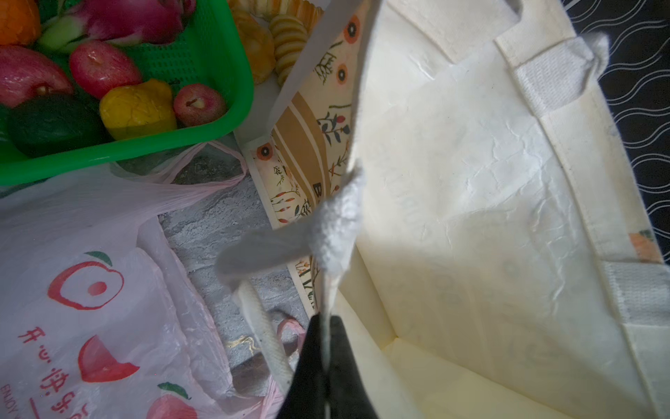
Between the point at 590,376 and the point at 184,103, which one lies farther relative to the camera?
the point at 184,103

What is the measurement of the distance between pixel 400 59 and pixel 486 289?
0.23m

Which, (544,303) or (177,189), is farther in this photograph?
(177,189)

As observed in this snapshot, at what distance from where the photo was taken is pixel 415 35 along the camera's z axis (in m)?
0.15

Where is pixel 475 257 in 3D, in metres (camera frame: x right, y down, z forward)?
(0.155, 0.060, 0.248)

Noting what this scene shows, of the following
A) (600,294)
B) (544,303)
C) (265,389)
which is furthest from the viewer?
(265,389)

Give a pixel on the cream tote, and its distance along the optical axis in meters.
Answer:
(471, 189), 0.224 meters

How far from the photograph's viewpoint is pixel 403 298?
12.16 inches

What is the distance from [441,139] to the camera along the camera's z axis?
216 mm

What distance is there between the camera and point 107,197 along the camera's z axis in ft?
0.90

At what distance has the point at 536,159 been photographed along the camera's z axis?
0.18 metres

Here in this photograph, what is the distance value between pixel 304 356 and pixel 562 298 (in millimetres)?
257

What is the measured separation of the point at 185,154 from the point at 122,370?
238 mm

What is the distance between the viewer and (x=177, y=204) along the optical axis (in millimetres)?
299

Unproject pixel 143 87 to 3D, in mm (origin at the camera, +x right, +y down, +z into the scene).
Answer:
(-208, -113, 261)

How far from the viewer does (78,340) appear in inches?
9.60

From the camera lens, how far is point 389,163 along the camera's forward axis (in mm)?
259

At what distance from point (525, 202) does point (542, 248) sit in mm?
43
